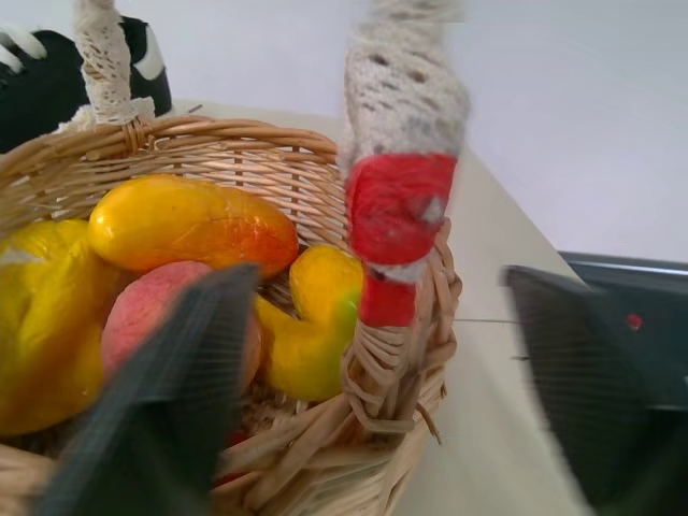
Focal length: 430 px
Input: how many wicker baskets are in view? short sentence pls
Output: There is one wicker basket.
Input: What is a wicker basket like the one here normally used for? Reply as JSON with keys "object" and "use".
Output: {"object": "wicker basket", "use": "holding and carrying items such as fruit"}
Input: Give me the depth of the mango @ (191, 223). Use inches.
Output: It's about 7.5 inches away.
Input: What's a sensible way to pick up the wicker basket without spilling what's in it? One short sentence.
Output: Lift it slowly by its wrapped handle and keep it level.
